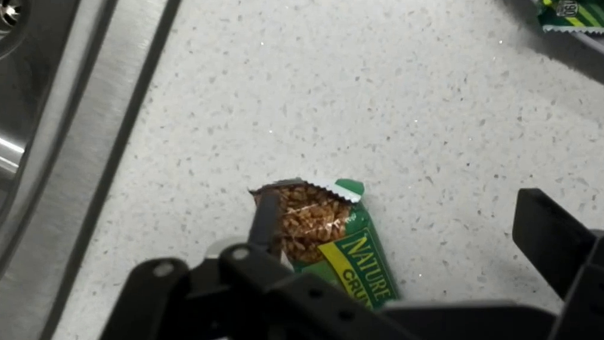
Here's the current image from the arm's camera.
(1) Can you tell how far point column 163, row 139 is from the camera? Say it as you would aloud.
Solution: twenty-two centimetres
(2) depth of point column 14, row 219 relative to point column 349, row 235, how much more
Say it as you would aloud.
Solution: four centimetres
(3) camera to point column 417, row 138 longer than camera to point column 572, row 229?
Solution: yes
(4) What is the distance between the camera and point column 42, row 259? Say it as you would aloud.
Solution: twenty-four centimetres
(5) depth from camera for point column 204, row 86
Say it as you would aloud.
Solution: twenty-two centimetres
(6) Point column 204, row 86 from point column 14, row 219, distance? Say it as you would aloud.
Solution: thirteen centimetres
